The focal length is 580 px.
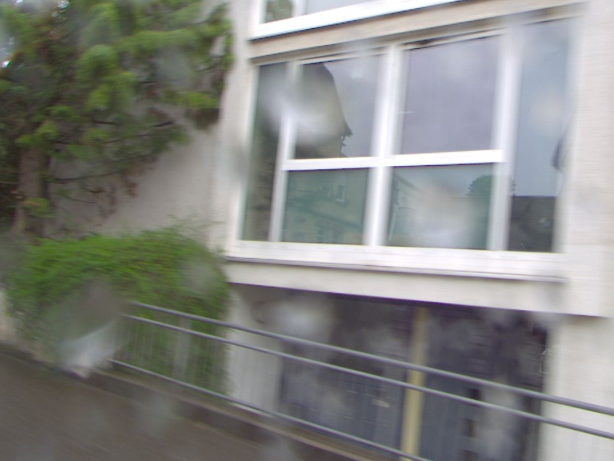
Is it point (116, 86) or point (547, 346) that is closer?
point (116, 86)

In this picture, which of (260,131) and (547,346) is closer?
(260,131)

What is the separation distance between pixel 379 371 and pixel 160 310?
366 cm

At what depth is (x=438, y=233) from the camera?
6011mm

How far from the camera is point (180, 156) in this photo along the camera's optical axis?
8.73 metres

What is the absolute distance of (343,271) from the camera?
6.51 meters

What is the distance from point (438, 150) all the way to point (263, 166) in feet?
8.36

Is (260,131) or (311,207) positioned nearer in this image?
(311,207)

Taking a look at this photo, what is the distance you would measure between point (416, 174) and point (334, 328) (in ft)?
13.0

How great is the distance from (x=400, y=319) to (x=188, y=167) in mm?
3741

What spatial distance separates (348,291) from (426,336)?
1.33 metres

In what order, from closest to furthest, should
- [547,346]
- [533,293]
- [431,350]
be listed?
[533,293] < [431,350] < [547,346]

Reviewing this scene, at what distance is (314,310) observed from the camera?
8.97 meters

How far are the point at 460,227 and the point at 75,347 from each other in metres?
4.22

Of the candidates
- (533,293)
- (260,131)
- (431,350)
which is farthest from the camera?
(260,131)

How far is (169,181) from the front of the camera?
8.77 metres

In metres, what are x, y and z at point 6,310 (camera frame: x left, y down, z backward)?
(3.57, 0.96, -7.67)

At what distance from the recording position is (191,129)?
8647mm

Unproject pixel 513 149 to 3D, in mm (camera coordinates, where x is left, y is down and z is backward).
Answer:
(-2057, -784, -5609)

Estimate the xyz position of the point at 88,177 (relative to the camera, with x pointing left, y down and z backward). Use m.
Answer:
(3.02, -0.68, -8.93)

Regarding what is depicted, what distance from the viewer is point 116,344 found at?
6414 mm

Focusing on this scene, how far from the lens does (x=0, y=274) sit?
7915mm

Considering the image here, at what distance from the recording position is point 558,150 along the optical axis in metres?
5.25
